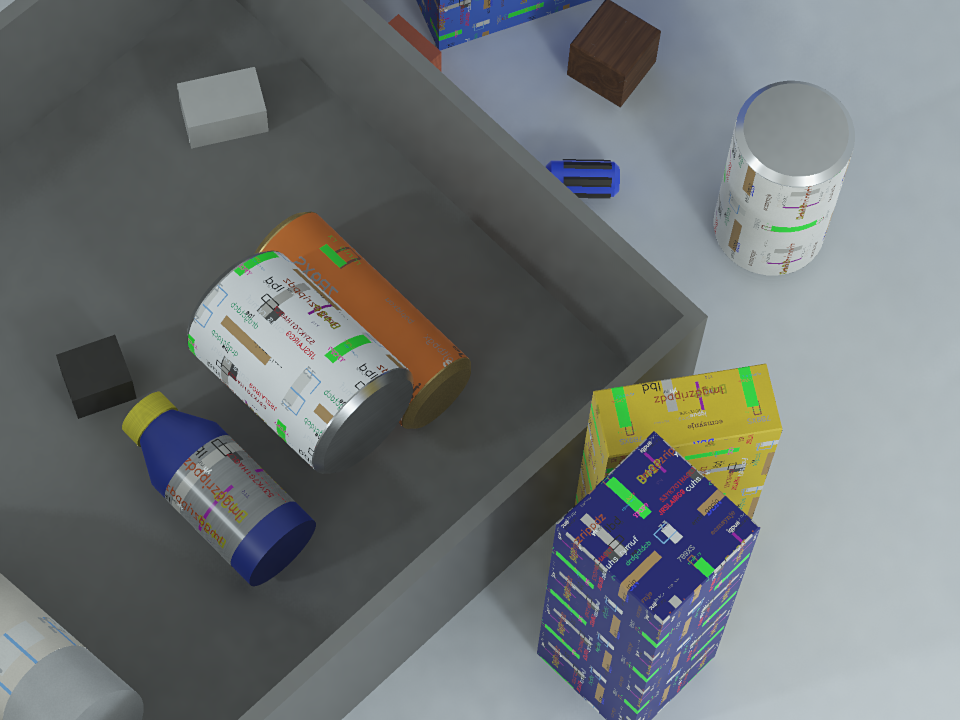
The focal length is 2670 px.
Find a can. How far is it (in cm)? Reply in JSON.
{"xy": [783, 177], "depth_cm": 145.3}
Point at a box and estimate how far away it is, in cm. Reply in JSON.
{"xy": [643, 582], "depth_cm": 126.5}
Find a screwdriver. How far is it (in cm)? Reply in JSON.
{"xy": [587, 176], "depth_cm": 156.3}
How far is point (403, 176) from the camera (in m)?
1.58
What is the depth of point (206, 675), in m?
1.46
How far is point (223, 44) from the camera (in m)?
1.61
